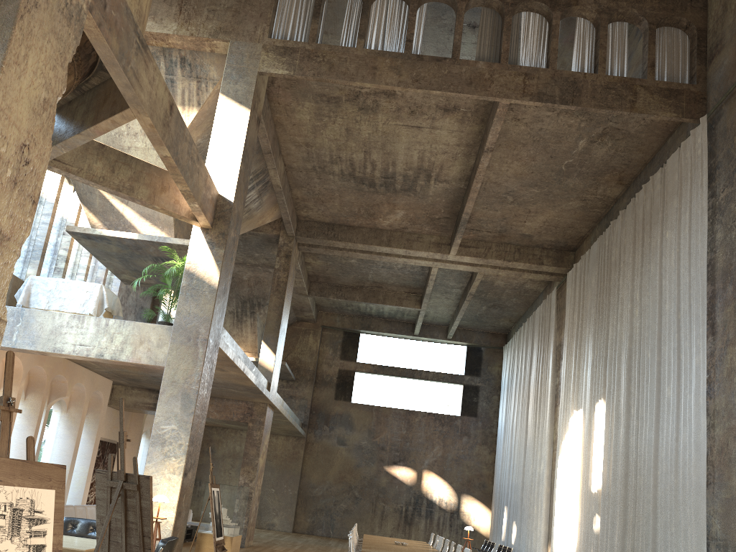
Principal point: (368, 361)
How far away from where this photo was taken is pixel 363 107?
12.9 metres

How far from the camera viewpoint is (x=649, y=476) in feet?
36.9

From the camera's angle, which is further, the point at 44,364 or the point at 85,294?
the point at 44,364

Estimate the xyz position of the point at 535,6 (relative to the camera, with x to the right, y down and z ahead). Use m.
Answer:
(3.12, -6.60, 11.75)

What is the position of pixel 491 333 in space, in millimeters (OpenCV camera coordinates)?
(5355, -1221, 27281)

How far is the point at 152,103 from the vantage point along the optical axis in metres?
7.61

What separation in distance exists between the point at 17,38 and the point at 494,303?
832 inches

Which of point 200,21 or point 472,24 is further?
point 472,24

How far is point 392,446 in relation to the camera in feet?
87.1

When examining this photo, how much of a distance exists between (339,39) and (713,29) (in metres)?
9.49

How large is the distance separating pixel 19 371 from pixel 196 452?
4.90 m

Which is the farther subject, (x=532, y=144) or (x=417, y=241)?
(x=417, y=241)

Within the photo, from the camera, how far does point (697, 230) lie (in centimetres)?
1059

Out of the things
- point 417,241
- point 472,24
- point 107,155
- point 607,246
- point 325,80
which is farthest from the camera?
point 417,241

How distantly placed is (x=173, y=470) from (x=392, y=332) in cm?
1823

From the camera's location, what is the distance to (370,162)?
14930 mm

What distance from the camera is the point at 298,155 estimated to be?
49.4 feet

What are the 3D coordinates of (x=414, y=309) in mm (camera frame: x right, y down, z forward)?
(1743, -1955, 23747)

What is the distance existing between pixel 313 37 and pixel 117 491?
951 centimetres

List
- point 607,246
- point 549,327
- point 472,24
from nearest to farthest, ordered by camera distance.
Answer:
point 607,246 → point 472,24 → point 549,327

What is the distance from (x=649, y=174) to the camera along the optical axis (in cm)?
1343

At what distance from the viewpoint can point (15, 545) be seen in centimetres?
322

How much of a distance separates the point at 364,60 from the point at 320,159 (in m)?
3.92
